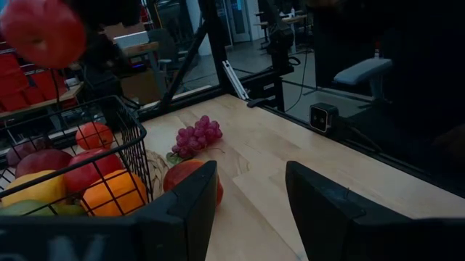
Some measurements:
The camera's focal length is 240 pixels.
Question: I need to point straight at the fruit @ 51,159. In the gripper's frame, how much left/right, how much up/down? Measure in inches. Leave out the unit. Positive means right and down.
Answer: -12.8, 4.8

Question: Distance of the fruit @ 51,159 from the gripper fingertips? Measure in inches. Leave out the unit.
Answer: 17.1

